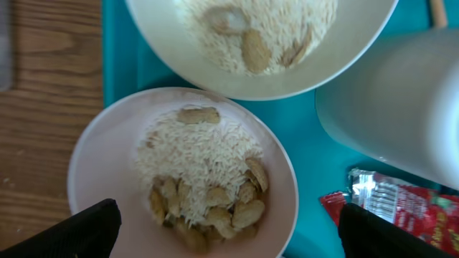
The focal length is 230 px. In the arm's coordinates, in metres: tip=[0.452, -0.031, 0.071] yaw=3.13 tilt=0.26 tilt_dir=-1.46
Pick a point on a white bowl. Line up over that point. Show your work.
White bowl: at (102, 175)
Spot straight below the gripper: (231, 166)
Gap right in the picture ≈ -0.076 m
Gap up in the picture ≈ -0.003 m
Picture right, in the arm's axes = (cos(yaw), sin(yaw)) = (cos(3.13), sin(3.13)) = (-1.000, 0.012)
Picture up, in the arm's axes = (-sin(yaw), cos(yaw)) = (-0.012, -1.000)
Move = gap right × picture right + gap up × picture up = -0.076 × (-1.000, 0.012) + (-0.003) × (-0.012, -1.000) = (0.076, 0.002) m
New position = tip + move = (0.452, -0.031) + (0.076, 0.002) = (0.528, -0.029) m
Distance to move = √(0.076² + 0.002²) = 0.076 m
Already lined up (within 0.02 m)? 0.076 ≥ 0.02, so no
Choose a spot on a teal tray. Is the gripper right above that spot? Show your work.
Teal tray: at (136, 72)
Spot straight below the gripper: (231, 166)
Gap right in the picture ≈ -0.063 m
Gap up in the picture ≈ 0.058 m
Picture right, in the arm's axes = (cos(yaw), sin(yaw)) = (cos(3.13), sin(3.13)) = (-1.000, 0.012)
Picture up, in the arm's axes = (-sin(yaw), cos(yaw)) = (-0.012, -1.000)
Move = gap right × picture right + gap up × picture up = -0.063 × (-1.000, 0.012) + 0.058 × (-0.012, -1.000) = (0.062, -0.059) m
New position = tip + move = (0.452, -0.031) + (0.062, -0.059) = (0.514, -0.090) m
Distance to move = √(0.062² + (-0.059)²) = 0.086 m
Lined up (within 0.02 m)? 0.086 ≥ 0.02, so no
